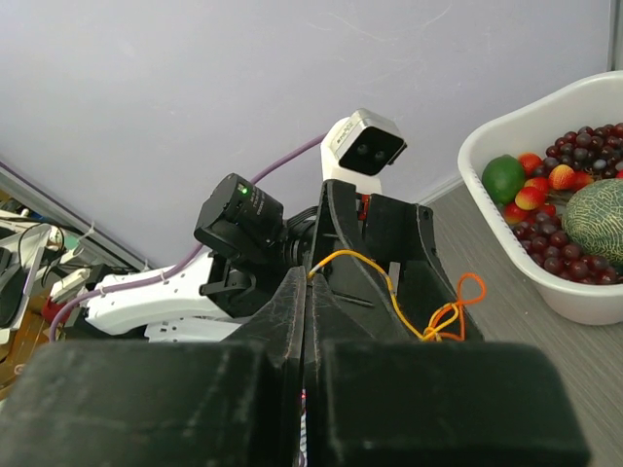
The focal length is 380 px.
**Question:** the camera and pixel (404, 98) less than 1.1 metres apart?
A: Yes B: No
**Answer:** A

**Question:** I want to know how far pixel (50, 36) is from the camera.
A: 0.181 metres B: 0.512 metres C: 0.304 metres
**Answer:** B

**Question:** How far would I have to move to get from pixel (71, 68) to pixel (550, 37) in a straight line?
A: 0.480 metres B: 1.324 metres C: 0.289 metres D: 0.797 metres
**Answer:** D

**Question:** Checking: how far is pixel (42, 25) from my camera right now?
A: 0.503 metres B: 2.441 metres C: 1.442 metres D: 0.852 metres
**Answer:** A

